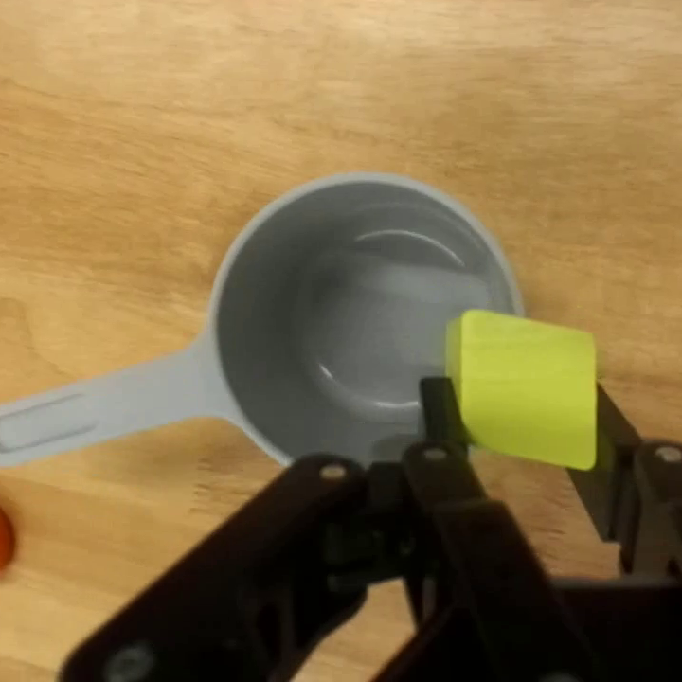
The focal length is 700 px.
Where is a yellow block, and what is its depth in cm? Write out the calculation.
Pixel: (526, 388)
Edge pixels: (510, 454), (537, 321)
Apparent size = sqrt((537 - 510)^2 + (454 - 321)^2) = 136 px
Actual size ≈ 3.2 cm
Depth = focal length * actual size / apparent size = 700 * 3.2 / 136 = 16.5 cm
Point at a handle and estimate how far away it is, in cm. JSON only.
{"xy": [95, 412], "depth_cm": 20.1}
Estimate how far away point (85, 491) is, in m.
0.269
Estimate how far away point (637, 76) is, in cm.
22.1
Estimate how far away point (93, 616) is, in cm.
27.4
